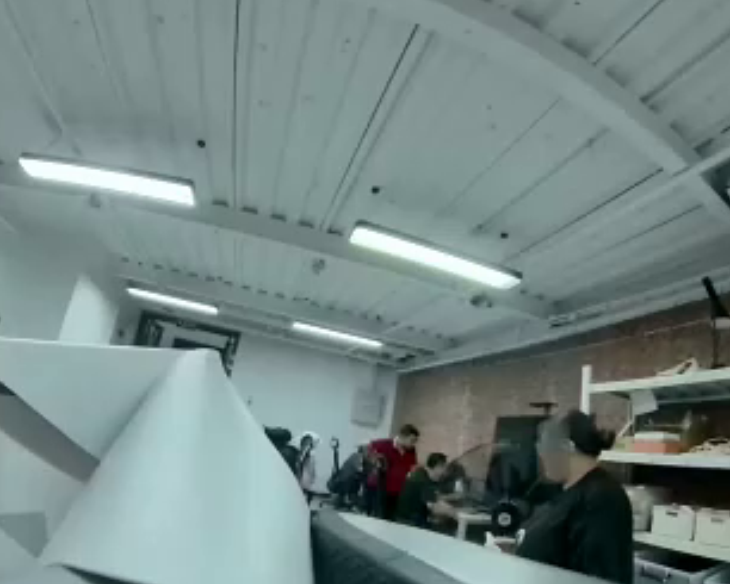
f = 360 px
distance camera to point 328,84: 5.5 feet.
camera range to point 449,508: 9.9 feet.
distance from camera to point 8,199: 8.8 feet.
